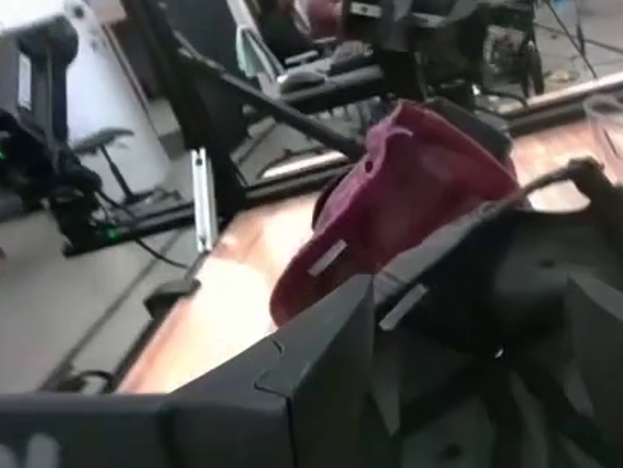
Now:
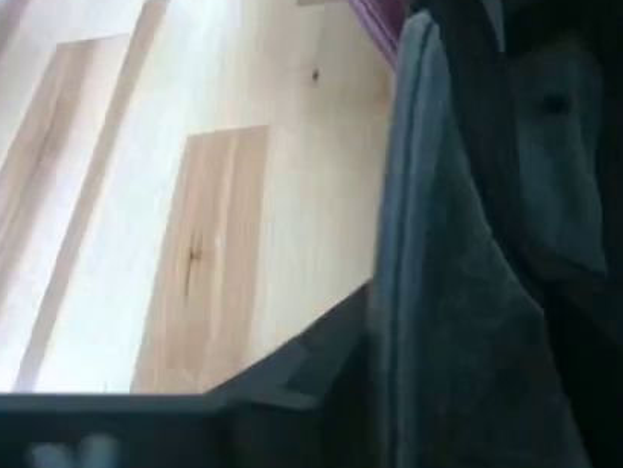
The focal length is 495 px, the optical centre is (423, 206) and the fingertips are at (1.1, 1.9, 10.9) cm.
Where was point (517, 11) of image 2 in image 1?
[421, 396]
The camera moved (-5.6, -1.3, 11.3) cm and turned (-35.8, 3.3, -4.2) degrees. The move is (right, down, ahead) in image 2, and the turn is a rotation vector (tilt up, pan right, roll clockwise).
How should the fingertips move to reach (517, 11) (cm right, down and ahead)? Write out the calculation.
In image 1: (421, 396)
Lens distortion: small
Without the rotation = (421, 396) rotated by (35.8, -3.3, 4.2) degrees = (390, 74)
Disparity in x = 390 − 517 = -127 px
Pixels from centre = 390 − 423 = -33 px
Depth = (focal length × move right − pixels from centre × move ahead) / disparity = (495 × (-5.6) − (-33) × 11.3) / (-127) = (-2772 − (-372.9)) / (-127) = -2399.1 / (-127) = 18.9 cm
Right of the camera = (x − centre x) × depth / focal length = (517 − 423) × 18.9 / 495 = 3.6 cm
Down from the camera = (y − centre y) × depth / focal length = (11 − 206) × 18.9 / 495 = -7.4 cm
From the fingertips = (right, down, depth) − fingertips = (3.6, -7.4, 18.9) − (1.1, 1.9, 10.9) = (2.5, -9.3, 8.0) cm
Between the fingers? no
